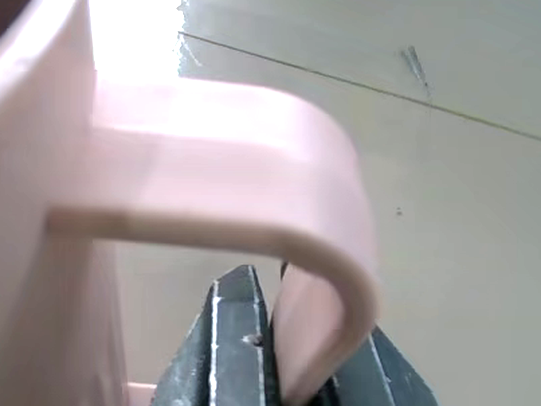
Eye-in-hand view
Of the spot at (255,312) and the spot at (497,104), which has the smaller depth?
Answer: spot at (255,312)
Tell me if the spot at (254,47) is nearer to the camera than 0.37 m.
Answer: yep
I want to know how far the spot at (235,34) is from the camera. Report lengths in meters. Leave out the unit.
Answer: 0.192
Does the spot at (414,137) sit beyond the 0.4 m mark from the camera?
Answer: nope
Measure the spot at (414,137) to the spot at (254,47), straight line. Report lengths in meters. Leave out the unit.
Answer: 0.063
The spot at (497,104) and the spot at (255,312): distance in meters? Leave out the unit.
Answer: 0.147
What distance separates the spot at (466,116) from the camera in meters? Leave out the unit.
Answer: 0.183
